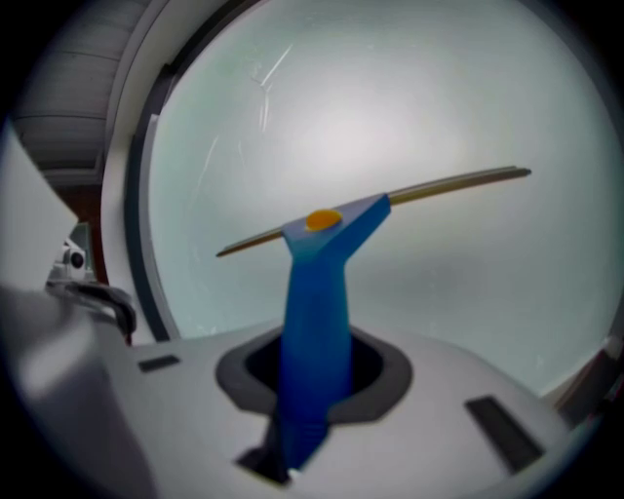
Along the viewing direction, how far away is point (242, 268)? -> 193 millimetres
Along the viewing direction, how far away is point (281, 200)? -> 151 millimetres
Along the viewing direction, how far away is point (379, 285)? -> 124 millimetres
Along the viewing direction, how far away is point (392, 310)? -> 122 millimetres
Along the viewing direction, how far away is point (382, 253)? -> 119 millimetres
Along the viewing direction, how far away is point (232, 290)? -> 213 millimetres
